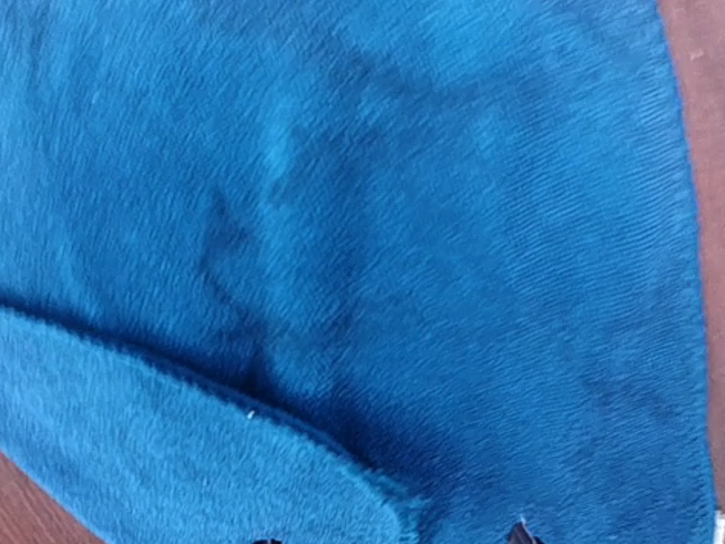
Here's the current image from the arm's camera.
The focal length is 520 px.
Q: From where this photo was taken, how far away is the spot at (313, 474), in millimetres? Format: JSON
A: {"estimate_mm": 131}
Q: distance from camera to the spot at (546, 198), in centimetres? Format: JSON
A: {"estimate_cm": 10.3}
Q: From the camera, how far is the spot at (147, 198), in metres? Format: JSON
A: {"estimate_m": 0.118}
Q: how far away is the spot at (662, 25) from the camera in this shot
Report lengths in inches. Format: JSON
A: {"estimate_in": 3.5}
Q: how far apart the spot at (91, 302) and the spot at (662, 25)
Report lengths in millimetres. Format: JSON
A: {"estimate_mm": 156}
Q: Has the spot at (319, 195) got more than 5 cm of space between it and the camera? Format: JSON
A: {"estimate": true}
